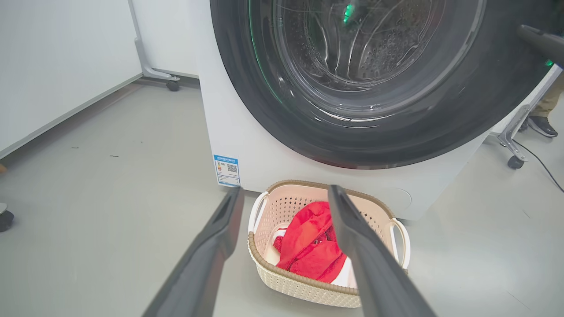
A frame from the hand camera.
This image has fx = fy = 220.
Is the washing machine door seen at (247,87) farther from the camera than point (274,256)? (yes/no) Answer: no
Is point (57,215) farther from the camera than point (313,265)? (yes/no) Answer: yes
Is point (279,200) farther from the camera than point (317,264)? (yes/no) Answer: yes
